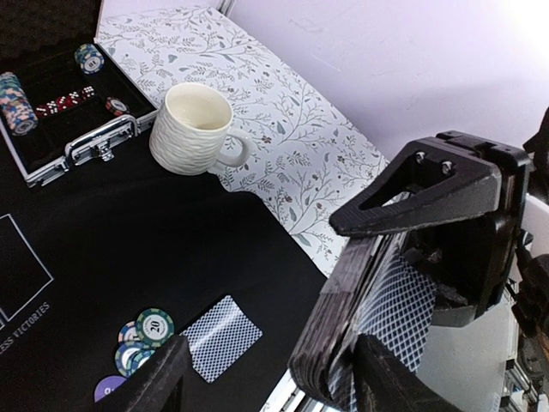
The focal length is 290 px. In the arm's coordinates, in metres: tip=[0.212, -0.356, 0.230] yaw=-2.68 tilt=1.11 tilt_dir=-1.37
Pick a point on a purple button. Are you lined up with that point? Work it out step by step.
Purple button: at (107, 384)
Going straight down, the gripper lands at: (272, 350)
Gap right in the image: about -0.064 m
Gap up in the image: about -0.034 m
Image right, in the arm's axes = (cos(yaw), sin(yaw)) = (cos(-2.68), sin(-2.68)) = (-0.895, -0.445)
Image up, in the arm's axes = (-sin(yaw), cos(yaw)) = (0.445, -0.895)
Move = gap right * image right + gap up * image up = -0.064 * (-0.895, -0.445) + (-0.034) * (0.445, -0.895) = (0.042, 0.059) m
New position = tip + move = (0.212, -0.356) + (0.042, 0.059) = (0.254, -0.297) m
Length of the move = sqrt(0.042^2 + 0.059^2) = 0.072 m
Lined up (within 0.02 m)? 0.072 >= 0.02, so no
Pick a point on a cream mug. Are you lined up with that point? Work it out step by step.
Cream mug: at (191, 129)
Going straight down, the gripper lands at: (272, 350)
Gap right in the image: about -0.033 m
Gap up in the image: about 0.233 m
Image right, in the arm's axes = (cos(yaw), sin(yaw)) = (cos(-2.68), sin(-2.68)) = (-0.895, -0.445)
Image up, in the arm's axes = (-sin(yaw), cos(yaw)) = (0.445, -0.895)
Move = gap right * image right + gap up * image up = -0.033 * (-0.895, -0.445) + 0.233 * (0.445, -0.895) = (0.133, -0.194) m
New position = tip + move = (0.212, -0.356) + (0.133, -0.194) = (0.345, -0.550) m
Length of the move = sqrt(0.133^2 + (-0.194)^2) = 0.235 m
Lined up (within 0.02 m)? 0.235 >= 0.02, so no
